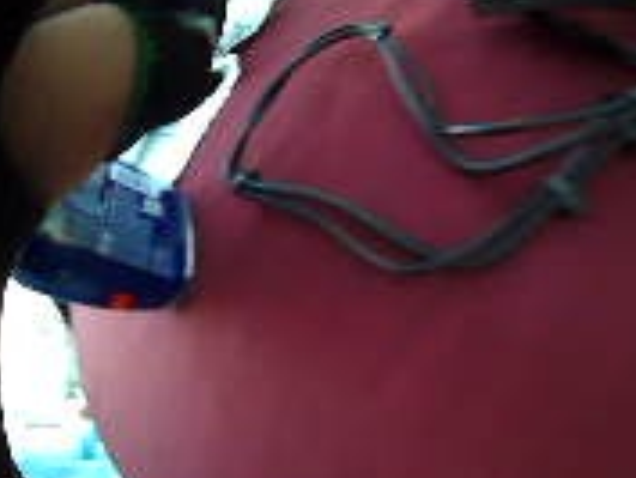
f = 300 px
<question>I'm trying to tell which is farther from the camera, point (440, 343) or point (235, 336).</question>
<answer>point (235, 336)</answer>
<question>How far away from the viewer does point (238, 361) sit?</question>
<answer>13.9 centimetres</answer>
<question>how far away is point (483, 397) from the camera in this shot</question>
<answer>7.8 centimetres</answer>
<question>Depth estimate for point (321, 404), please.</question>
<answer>11.0 centimetres</answer>
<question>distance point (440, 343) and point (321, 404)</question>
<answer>5.6 centimetres</answer>
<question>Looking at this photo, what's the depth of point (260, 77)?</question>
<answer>21.2 centimetres</answer>
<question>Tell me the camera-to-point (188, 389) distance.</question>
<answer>15.7 centimetres</answer>
